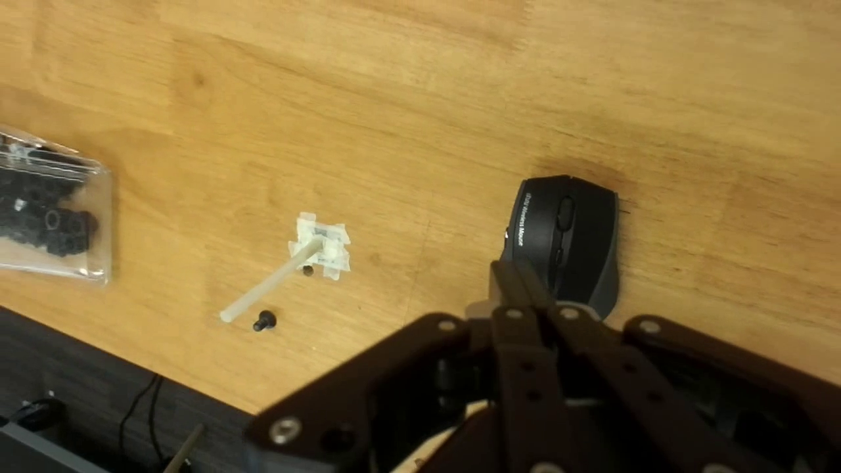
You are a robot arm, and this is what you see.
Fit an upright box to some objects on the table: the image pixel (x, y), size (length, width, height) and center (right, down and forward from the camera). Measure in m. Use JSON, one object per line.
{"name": "white wooden stick", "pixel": [228, 315], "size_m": [0.019, 0.008, 0.099], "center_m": [-0.089, 0.023, 0.307]}

